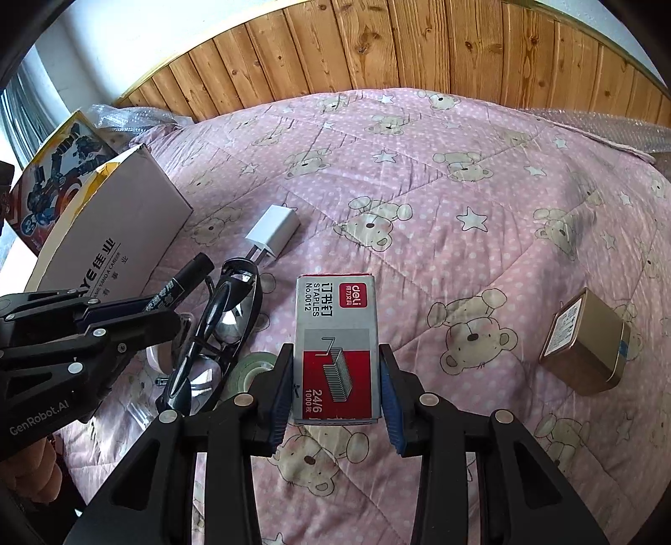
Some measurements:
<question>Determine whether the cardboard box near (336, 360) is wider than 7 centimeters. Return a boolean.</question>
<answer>False</answer>
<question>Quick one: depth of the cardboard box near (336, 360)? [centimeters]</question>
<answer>10.6 centimeters.</answer>
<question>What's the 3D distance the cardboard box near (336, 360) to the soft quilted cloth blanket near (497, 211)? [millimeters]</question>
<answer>198 millimeters.</answer>
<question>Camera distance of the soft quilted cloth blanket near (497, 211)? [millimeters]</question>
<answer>195 millimeters.</answer>
